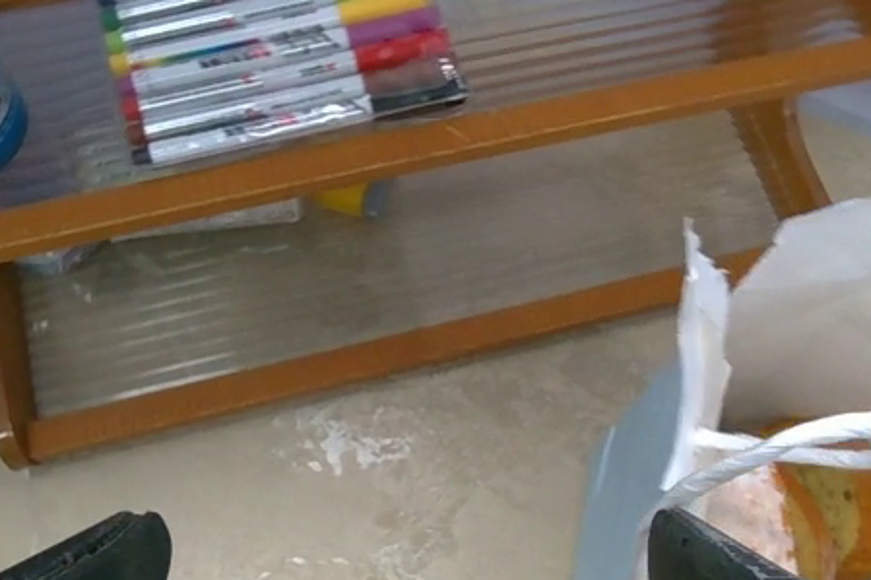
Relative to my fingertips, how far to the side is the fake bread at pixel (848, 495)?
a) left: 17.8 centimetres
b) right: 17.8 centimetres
b)
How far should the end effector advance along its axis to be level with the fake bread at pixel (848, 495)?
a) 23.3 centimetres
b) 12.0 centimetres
b)
